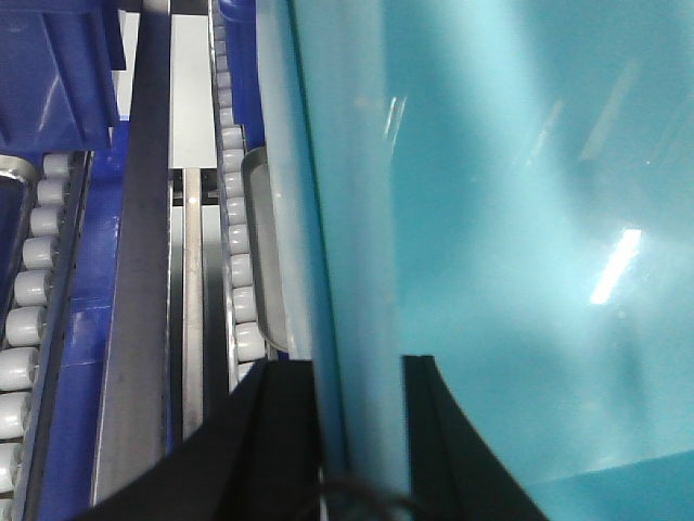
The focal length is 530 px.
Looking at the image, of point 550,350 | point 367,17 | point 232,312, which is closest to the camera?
point 367,17

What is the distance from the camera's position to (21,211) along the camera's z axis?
51.0cm

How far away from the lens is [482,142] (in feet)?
0.78

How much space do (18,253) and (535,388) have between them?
44.7 centimetres

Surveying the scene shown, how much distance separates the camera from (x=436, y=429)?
3.35 inches

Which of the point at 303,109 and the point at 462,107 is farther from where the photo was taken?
the point at 462,107

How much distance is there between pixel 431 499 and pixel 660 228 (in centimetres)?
20.0

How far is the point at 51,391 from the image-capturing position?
402 mm

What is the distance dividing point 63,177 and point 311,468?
21.57 inches

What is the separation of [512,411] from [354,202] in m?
0.17

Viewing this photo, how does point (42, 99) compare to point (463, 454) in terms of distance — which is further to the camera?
point (42, 99)

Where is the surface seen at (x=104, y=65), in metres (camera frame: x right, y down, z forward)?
(-0.209, -0.156, 0.491)

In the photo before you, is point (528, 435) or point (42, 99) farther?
point (42, 99)

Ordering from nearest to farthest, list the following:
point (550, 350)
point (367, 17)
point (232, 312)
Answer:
point (367, 17) → point (550, 350) → point (232, 312)

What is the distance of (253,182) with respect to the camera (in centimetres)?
56.9

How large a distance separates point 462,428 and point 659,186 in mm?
190

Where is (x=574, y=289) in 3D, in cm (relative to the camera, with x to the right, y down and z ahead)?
(9.8, 2.1, 22.0)

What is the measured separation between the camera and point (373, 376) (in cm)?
8.3

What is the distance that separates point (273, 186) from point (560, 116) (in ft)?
0.59

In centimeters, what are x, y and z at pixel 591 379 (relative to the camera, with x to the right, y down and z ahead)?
(10.3, 5.7, 21.6)

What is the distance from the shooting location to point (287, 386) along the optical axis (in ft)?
0.33

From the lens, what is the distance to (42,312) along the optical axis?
44.2 cm

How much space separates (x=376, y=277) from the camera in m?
0.08
